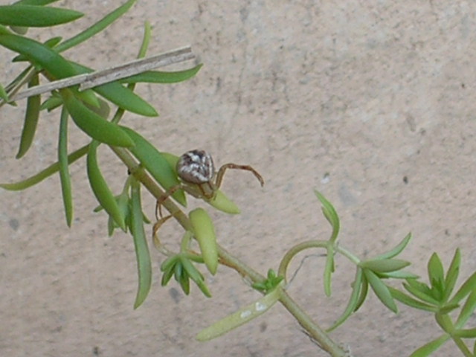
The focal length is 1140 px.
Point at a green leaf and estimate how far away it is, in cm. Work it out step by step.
Location: (140, 245)
Edges: (133, 178), (143, 300)
Size in pixels = sqrt((143 - 133)^2 + (300 - 178)^2) = 122 px
Real size: about 2.2 cm
Depth = focal length * real size / size in pixels = 1140 * 2.2 / 122 = 20.6 cm
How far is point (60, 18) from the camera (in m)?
0.189
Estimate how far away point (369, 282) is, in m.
0.212
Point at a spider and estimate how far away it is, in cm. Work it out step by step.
Location: (201, 176)
Edges: (157, 200), (250, 166)
Size in pixels = sqrt((250 - 157)^2 + (200 - 166)^2) = 99 px
Real size: about 1.7 cm
Depth = focal length * real size / size in pixels = 1140 * 1.7 / 99 = 19.6 cm
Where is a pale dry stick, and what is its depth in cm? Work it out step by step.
Location: (111, 73)
Edges: (10, 98), (192, 53)
Size in pixels = sqrt((192 - 10)^2 + (98 - 53)^2) = 187 px
Real size: about 3.1 cm
Depth = focal length * real size / size in pixels = 1140 * 3.1 / 187 = 18.9 cm
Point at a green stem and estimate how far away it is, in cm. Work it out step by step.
Location: (296, 251)
Edges: (277, 269), (326, 240)
Size in pixels = sqrt((326 - 277)^2 + (269 - 240)^2) = 57 px
Real size: about 1.0 cm
Depth = focal length * real size / size in pixels = 1140 * 1.0 / 57 = 20.0 cm
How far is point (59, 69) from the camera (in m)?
0.192
